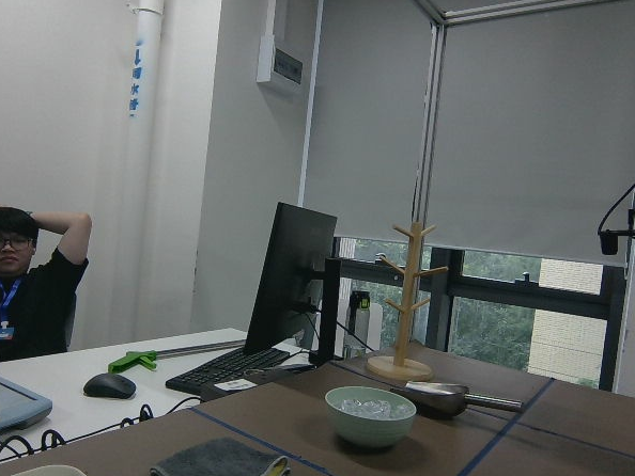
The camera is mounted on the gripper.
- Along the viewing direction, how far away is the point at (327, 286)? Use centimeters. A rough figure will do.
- Approximately 122 centimeters.
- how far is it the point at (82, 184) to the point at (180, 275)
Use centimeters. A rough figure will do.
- Approximately 72 centimeters.
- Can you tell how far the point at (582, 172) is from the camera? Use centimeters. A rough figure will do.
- Approximately 231 centimeters.
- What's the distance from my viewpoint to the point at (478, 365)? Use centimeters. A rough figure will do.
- Approximately 127 centimeters.
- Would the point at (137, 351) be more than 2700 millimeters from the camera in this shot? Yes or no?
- No.
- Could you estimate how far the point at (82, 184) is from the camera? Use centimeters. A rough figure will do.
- Approximately 260 centimeters.
